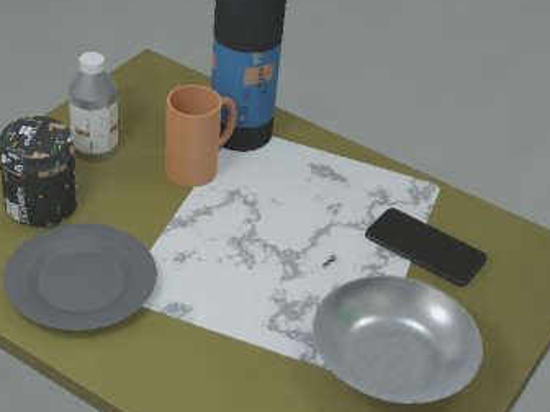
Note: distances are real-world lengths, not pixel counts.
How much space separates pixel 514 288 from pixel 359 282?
203mm

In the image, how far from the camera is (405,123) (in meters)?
2.930

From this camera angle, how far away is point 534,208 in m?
2.691

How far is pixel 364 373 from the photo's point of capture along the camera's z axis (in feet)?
3.613

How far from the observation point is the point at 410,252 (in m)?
1.247

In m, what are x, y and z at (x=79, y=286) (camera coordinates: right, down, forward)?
(-0.221, 0.092, 1.161)

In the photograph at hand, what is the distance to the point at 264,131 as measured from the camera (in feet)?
4.514

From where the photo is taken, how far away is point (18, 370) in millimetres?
2140

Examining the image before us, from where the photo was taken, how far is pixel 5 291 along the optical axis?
3.711 feet

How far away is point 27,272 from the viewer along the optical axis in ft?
3.816

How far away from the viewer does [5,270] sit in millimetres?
1156

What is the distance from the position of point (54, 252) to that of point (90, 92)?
21.3 cm

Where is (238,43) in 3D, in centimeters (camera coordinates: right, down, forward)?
(-4.6, -20.1, 127.3)

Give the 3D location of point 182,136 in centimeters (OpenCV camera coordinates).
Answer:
(-11.4, -8.6, 126.6)
